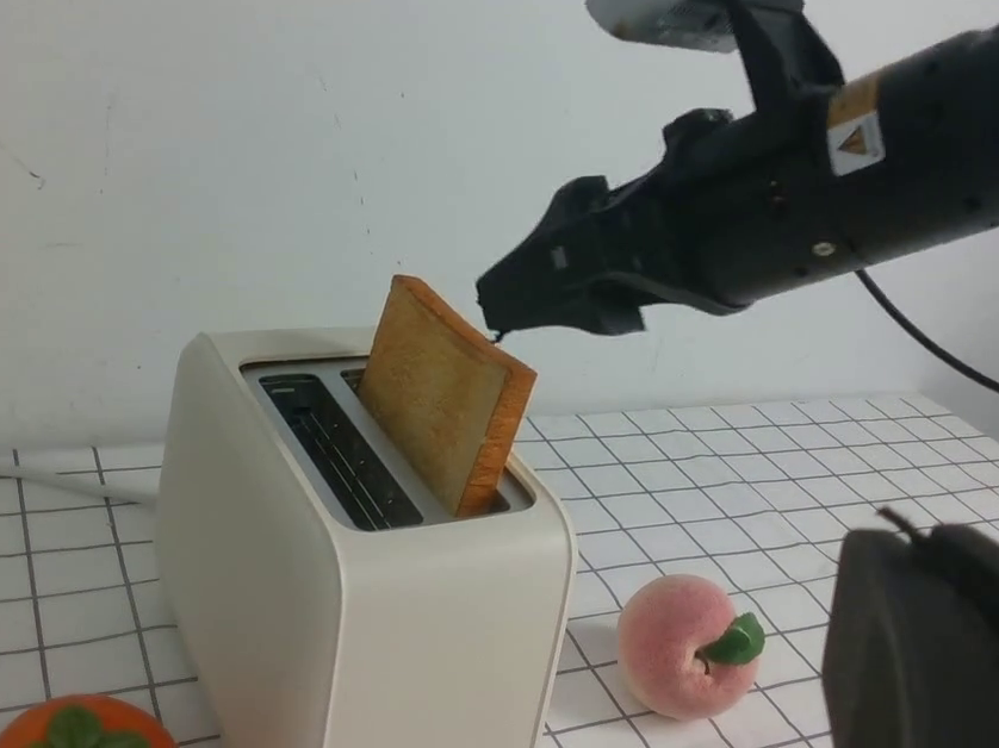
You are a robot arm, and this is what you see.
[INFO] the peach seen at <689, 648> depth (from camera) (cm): 58.3
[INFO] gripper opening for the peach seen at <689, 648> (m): 0.077
